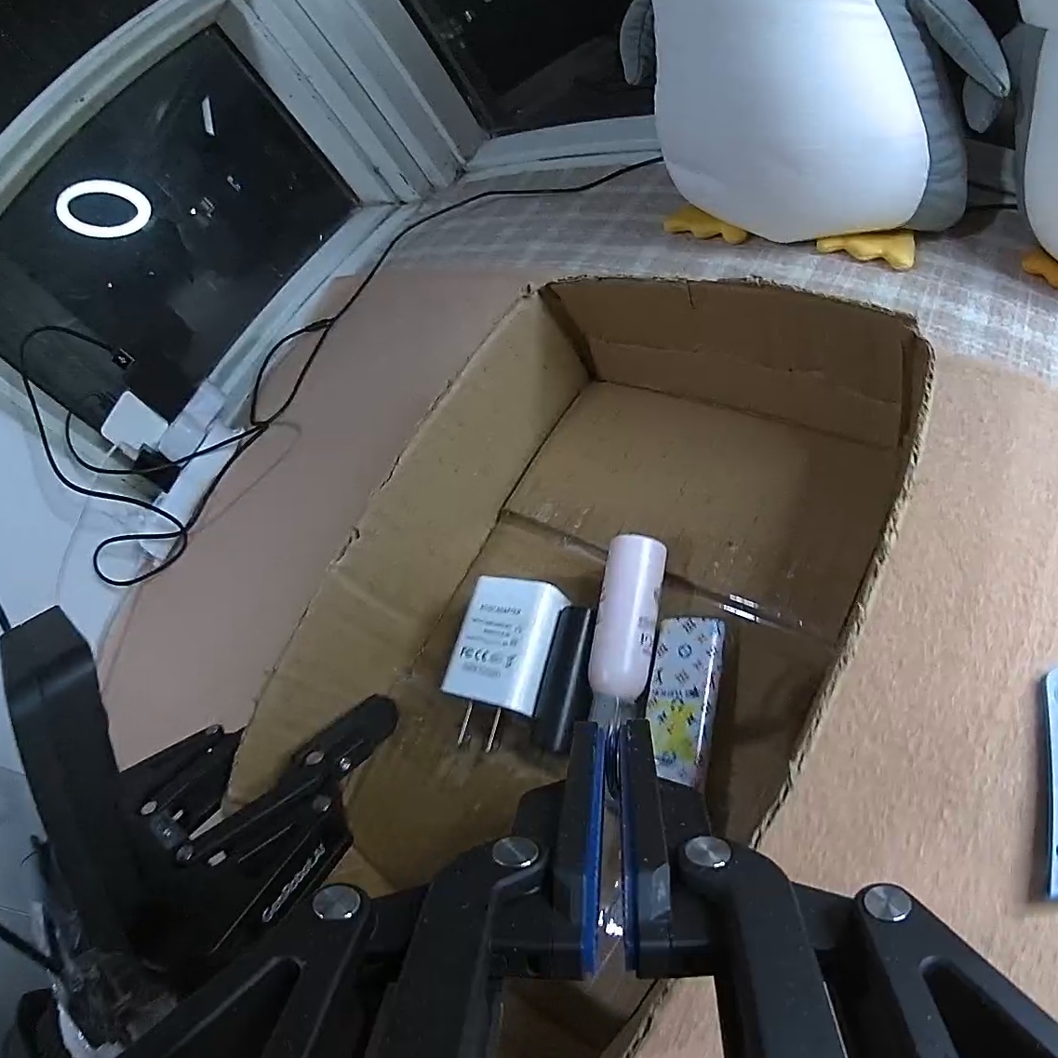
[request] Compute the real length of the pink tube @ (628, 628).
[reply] 5.7 centimetres.
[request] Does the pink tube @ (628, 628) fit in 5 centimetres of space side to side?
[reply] Yes.
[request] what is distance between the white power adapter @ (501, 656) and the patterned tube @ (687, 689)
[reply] 6.6 centimetres.
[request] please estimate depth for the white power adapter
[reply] 19.8 centimetres.
